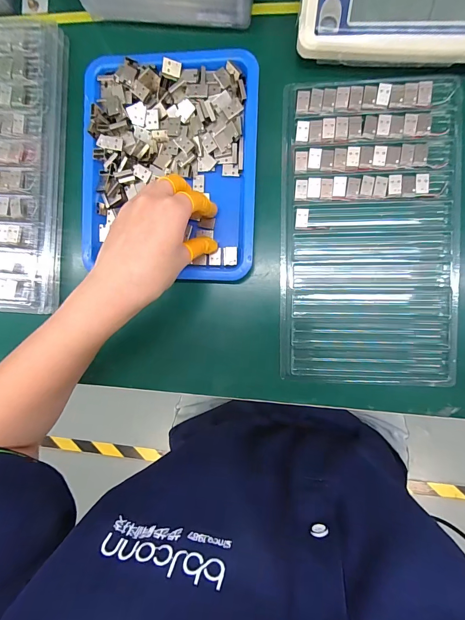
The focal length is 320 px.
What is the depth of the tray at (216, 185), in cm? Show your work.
Opposite edges: (184, 51), (184, 280)
Physical span ~ 22.8 cm
Span in pixels = 280 - 51 = 229 px
Distance from the camera = focal length * physical span / span in pixels = 320 * 22.8 / 229 = 31.9 cm
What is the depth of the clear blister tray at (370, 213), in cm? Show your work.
Opposite edges: (372, 80), (368, 385)
Physical span ~ 29.6 cm
Span in pixels = sqrt((372 - 368)**2 + (385 - 80)**2) = 305 px
Distance from the camera = focal length * physical span / span in pixels = 320 * 29.6 / 305 = 31.1 cm
